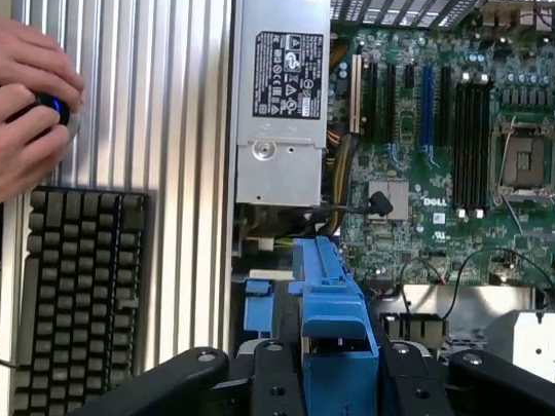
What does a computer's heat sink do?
Draws heat away from hot components
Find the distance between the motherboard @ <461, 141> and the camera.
Maybe 44.5 cm.
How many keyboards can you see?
Just one
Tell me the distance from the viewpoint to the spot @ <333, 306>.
Maybe 11.7 cm.
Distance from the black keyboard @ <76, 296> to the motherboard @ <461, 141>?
Just about 45.5 cm.
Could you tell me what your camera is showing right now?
I'm looking down at an opened Dell computer with its green circuit board and metal power supply exposed, beside a ridged metallic surface where a black keyboard lies and someone's hands are holding a mouse.
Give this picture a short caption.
Open desktop computer beside a keyboard
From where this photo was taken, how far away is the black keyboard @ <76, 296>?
It's roughly 44.0 cm from the lens.
